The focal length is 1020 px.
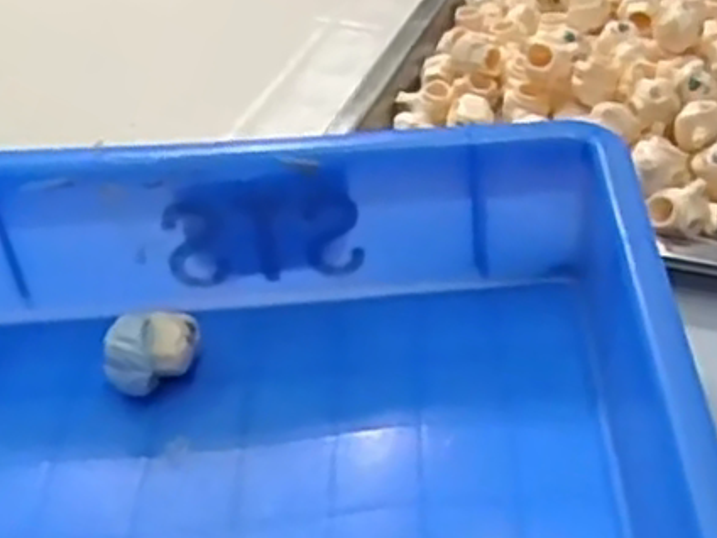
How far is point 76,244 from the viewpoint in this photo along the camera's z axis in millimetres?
350

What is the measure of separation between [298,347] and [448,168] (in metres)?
0.076

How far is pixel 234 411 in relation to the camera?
0.332 metres

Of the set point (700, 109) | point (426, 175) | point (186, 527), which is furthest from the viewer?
point (700, 109)

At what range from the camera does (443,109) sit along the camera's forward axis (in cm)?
42.3

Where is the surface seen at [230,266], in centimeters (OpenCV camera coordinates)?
(-4.0, -0.2, 35.7)

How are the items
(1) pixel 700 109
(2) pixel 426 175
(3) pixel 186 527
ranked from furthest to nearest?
1. (1) pixel 700 109
2. (2) pixel 426 175
3. (3) pixel 186 527

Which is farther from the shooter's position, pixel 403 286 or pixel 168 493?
pixel 403 286

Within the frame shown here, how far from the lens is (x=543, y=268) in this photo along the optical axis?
0.354m

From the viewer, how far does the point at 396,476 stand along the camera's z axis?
303 millimetres

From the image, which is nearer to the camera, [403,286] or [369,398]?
[369,398]

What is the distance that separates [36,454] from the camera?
1.073ft

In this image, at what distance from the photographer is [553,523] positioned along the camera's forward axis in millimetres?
289

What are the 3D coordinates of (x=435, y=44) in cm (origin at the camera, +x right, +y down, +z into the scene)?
(3.6, -10.4, 46.7)

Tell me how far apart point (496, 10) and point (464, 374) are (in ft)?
0.724

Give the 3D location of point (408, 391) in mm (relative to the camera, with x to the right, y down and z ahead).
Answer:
(17, 38, 329)

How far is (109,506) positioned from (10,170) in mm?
104

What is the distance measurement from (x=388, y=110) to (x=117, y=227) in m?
0.137

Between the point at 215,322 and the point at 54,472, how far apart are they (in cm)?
6.9

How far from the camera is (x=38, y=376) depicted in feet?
1.172

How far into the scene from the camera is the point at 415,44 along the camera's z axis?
1.514 feet

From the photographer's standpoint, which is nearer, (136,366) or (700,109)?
(136,366)
